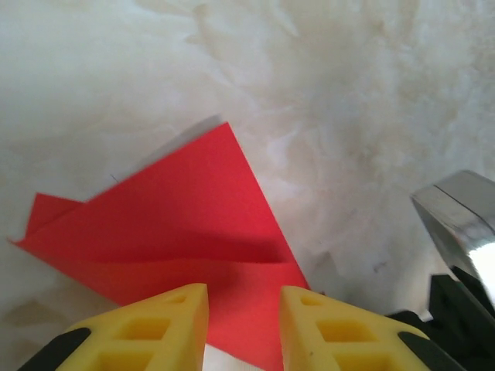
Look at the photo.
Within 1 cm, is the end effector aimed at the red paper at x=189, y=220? nope
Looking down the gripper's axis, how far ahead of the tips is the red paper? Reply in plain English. Estimated 2.7 cm.
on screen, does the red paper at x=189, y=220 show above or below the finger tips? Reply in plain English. The red paper at x=189, y=220 appears above the finger tips in the camera image.
